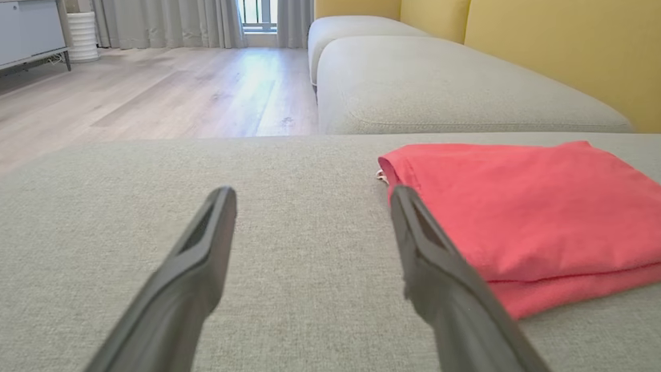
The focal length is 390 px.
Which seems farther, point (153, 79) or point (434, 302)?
point (153, 79)

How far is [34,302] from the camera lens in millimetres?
230

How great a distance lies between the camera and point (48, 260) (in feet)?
0.862

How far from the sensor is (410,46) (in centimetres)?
124.2

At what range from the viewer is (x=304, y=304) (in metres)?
0.234

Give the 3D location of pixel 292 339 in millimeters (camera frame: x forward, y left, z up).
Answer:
(214, 21, -83)

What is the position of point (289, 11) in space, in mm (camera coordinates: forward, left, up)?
(3511, 378, 1610)

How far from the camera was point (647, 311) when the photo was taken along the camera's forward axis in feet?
0.773

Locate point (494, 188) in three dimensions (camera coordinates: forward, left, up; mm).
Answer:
(294, -121, -1)

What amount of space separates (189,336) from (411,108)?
673mm

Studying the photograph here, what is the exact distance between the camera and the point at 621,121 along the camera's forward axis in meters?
0.724

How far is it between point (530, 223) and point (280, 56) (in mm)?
3187

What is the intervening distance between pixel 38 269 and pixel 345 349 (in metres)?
0.213

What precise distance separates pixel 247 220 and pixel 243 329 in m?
0.103

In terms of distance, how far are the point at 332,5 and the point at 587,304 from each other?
110.10 inches

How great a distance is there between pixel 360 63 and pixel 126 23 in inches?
132.72

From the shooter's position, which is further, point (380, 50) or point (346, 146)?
point (380, 50)

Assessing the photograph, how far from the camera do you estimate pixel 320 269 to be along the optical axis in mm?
259

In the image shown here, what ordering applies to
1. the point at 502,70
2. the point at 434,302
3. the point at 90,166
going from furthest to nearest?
the point at 502,70 > the point at 90,166 > the point at 434,302

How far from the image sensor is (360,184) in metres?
0.356

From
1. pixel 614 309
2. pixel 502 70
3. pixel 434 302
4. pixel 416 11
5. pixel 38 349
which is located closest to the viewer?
pixel 434 302

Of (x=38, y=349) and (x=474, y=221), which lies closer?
(x=38, y=349)

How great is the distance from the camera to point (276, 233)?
28.9cm
